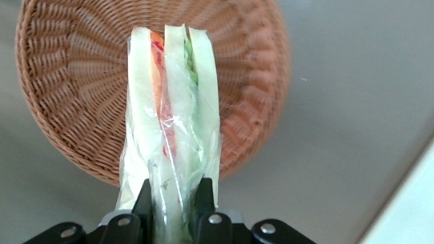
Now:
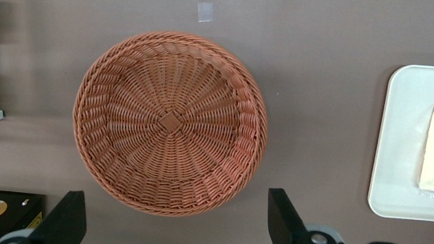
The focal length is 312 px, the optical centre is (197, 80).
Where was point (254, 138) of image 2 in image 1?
[254, 123]
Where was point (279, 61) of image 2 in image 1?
[324, 37]
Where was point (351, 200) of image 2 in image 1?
[336, 242]
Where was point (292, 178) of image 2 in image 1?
[277, 191]
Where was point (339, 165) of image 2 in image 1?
[340, 196]
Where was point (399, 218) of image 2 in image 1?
out of view
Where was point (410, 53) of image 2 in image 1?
out of view
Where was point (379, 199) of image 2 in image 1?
out of view
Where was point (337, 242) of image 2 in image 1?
on the gripper
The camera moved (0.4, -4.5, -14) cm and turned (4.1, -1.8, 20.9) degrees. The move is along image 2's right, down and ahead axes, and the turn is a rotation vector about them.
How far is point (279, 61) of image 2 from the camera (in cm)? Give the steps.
Match in image 1: (324, 37)
Lens distortion: small
With the camera's turn undone = (324, 37) rotated by (-4.1, 1.8, -20.9) degrees = (314, 15)
Shift in y = 15 − 61 = -46 px
Pixels from centre = 15 − 80 = -65 px
Depth = (focal length × move down − pixels from centre × move ahead) / shift = (312 × (-4.5) − (-65) × (-14)) / (-46) = (-1404 − 910) / (-46) = -2314 / (-46) = 50.3 cm
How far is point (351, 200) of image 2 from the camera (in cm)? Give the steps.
Match in image 1: (336, 242)
Lens distortion: small
With the camera's turn undone = (336, 242) rotated by (-4.1, 1.8, -20.9) degrees = (409, 208)
Shift in x = 409 − 351 = 58 px
Pixels from centre = 409 − 197 = 212 px
Depth = (focal length × move right − pixels from centre × move ahead) / shift = (312 × 0.4 − 212 × (-14)) / 58 = (124.8 − (-2968)) / 58 = 3092.8 / 58 = 53.3 cm
